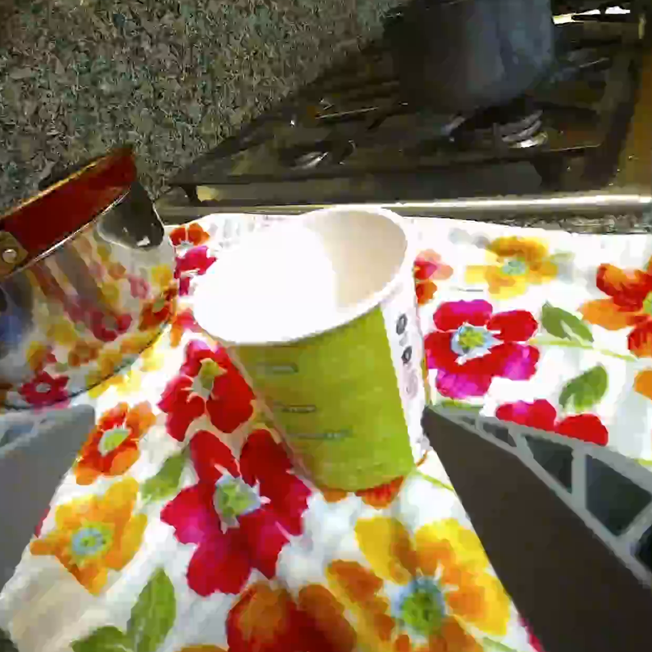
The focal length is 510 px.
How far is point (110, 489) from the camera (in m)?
0.258
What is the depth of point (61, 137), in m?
0.594
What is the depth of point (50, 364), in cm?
32.9
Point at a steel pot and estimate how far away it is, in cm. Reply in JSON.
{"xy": [58, 293], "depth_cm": 31.2}
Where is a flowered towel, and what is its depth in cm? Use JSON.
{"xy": [221, 622], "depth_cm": 17.9}
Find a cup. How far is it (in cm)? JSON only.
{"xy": [310, 300], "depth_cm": 22.7}
